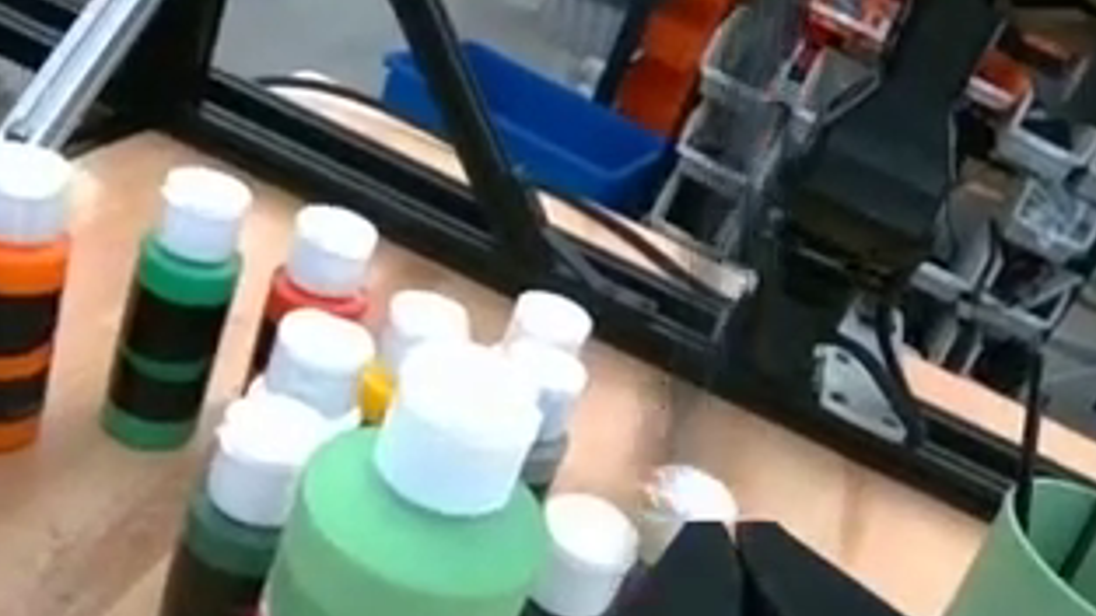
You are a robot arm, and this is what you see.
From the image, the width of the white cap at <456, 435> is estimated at 2.5cm.
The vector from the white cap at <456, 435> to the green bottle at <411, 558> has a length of 2.4cm.
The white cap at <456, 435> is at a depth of 19.7cm.
